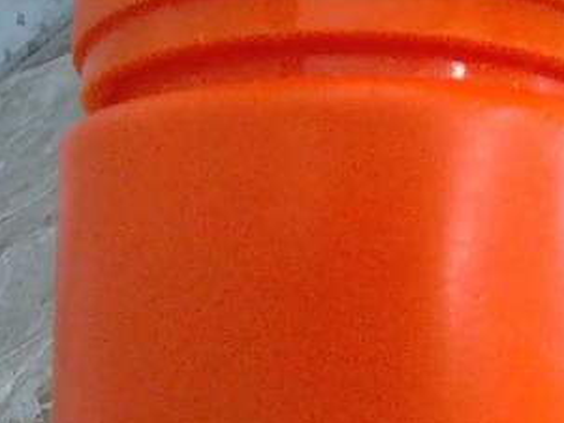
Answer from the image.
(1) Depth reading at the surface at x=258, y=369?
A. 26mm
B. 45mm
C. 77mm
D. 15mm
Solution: B.
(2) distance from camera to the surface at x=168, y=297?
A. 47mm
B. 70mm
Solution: A.
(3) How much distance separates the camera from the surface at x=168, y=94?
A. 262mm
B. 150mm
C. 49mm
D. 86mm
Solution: C.
